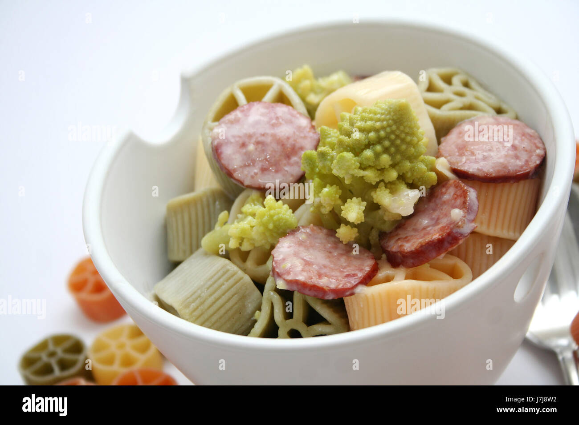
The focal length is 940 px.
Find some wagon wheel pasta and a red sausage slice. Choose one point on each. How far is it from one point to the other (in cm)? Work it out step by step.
Wagon wheel pasta: at (404, 290), depth ≈ 23.0 cm
Red sausage slice: at (320, 263), depth ≈ 23.8 cm
Gap in the image plane ≈ 2.1 cm
Depth gap = 23.8 − 23.0 = 0.8 cm
Total distance = √(gap in the image plane² + depth gap²) = √(2.1² + 0.8²) = 2.2 cm
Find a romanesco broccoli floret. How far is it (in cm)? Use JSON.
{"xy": [371, 167], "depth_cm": 23.8}
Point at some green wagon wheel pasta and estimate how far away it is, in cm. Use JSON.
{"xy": [237, 100], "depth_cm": 28.9}
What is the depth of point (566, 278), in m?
0.311
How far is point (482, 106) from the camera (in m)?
0.275
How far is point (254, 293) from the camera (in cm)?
25.5
